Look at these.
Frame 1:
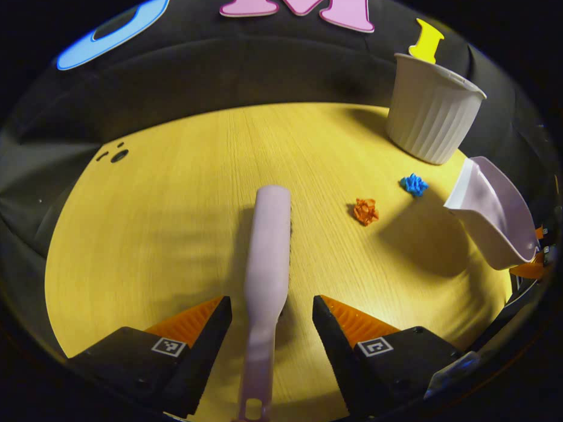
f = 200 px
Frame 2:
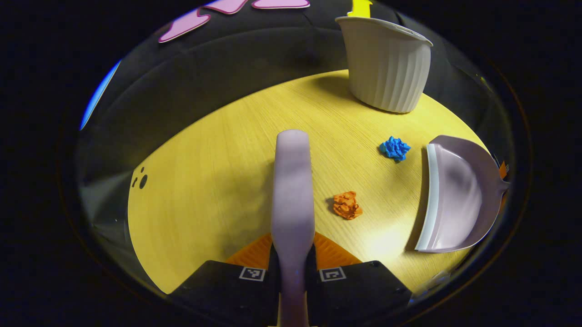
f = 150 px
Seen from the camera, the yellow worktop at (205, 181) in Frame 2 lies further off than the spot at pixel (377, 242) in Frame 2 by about 8.5 cm.
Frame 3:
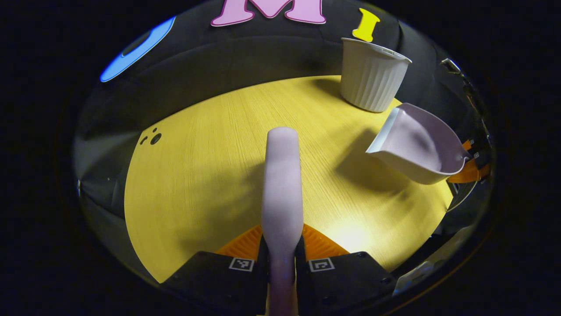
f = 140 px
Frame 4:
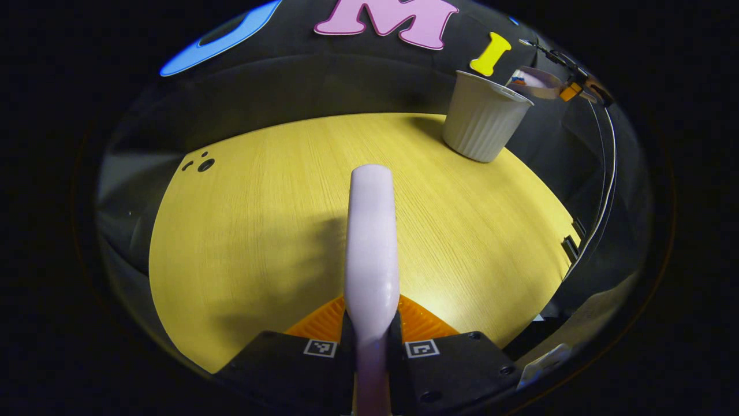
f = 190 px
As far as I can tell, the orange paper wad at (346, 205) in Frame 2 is 15.3 cm from the camera.
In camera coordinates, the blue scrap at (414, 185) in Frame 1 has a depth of 26.8 cm.
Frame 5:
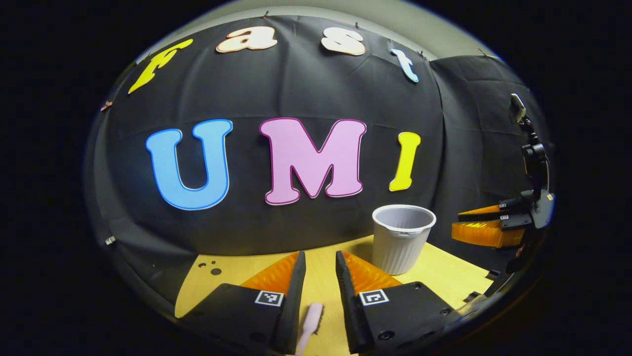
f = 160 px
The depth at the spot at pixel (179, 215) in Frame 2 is 18.4 cm.
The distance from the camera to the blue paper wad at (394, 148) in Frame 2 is 17.9 cm.
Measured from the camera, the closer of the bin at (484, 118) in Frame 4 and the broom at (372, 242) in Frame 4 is the broom.
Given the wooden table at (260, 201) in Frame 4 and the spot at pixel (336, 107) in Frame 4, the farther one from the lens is the spot at pixel (336, 107) in Frame 4.
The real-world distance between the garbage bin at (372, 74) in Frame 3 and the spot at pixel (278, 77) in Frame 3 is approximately 32.2 cm.
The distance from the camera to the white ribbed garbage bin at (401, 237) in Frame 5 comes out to 36.7 cm.
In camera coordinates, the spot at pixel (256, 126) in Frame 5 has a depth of 40.2 cm.
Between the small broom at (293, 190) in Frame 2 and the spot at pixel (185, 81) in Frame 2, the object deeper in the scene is the spot at pixel (185, 81) in Frame 2.
